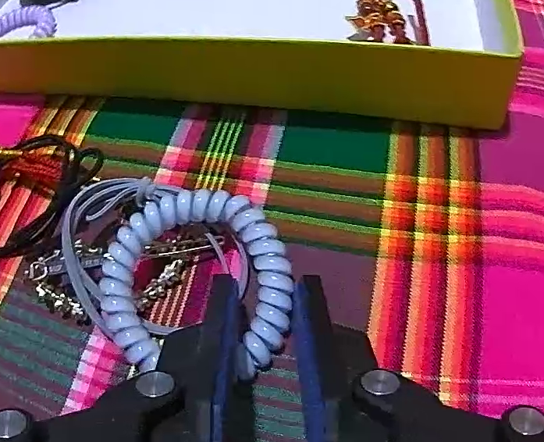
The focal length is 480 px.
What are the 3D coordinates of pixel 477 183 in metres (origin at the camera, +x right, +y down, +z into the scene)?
(0.066, -0.011, 0.145)

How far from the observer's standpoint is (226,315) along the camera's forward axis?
0.104 m

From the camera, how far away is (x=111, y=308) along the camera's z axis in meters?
0.122

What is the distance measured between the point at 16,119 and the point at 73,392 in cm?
12.4

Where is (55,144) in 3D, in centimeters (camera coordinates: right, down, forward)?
(-8.1, -2.7, 16.5)

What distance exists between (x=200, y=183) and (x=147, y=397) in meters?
0.090

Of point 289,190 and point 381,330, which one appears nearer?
point 381,330

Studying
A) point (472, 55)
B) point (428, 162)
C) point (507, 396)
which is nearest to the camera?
point (507, 396)

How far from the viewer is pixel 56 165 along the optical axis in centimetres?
15.8

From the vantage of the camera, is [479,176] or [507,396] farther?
[479,176]

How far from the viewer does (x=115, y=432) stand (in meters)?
0.071

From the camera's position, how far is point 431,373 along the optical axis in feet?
0.382

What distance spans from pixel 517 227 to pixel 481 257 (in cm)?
1.7

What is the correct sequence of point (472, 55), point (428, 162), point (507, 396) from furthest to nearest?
point (428, 162) → point (472, 55) → point (507, 396)

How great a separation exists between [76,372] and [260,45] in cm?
11.3

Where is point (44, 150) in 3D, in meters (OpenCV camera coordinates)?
(-0.086, -0.025, 0.166)

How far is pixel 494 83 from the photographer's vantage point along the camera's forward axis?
0.450 feet

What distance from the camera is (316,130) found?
0.164 m

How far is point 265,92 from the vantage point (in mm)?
161

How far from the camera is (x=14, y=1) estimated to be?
246 millimetres

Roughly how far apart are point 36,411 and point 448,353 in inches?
4.51

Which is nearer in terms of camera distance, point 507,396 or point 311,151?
point 507,396

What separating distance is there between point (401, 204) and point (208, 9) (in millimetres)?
132
